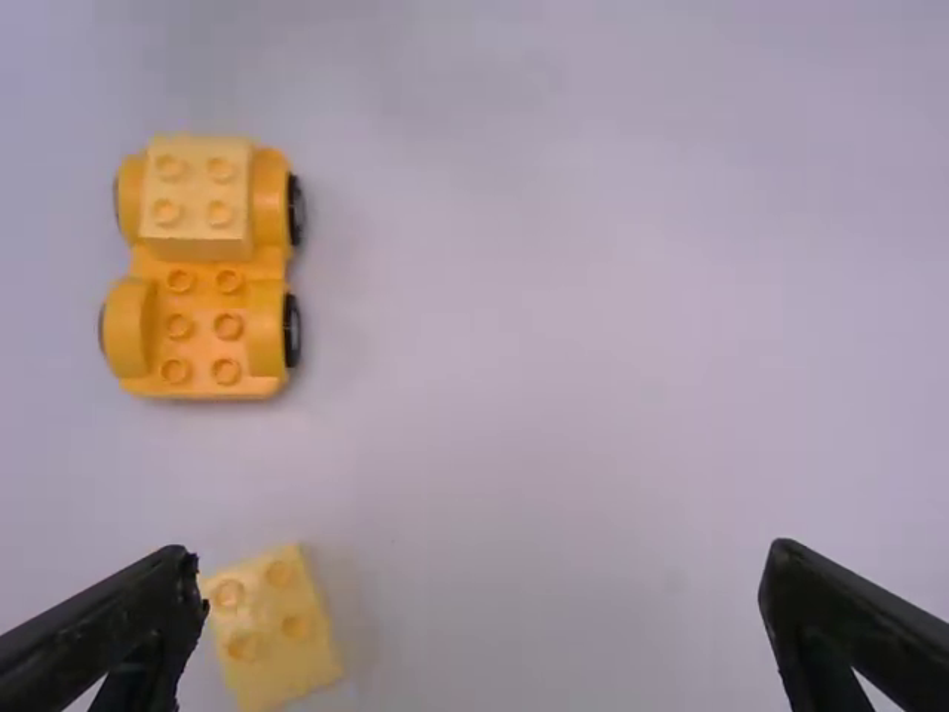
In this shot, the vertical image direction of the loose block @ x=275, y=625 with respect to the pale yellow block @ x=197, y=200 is down.
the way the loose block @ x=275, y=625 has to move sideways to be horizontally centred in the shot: right.
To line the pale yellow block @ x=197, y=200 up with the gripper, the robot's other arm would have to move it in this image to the right.
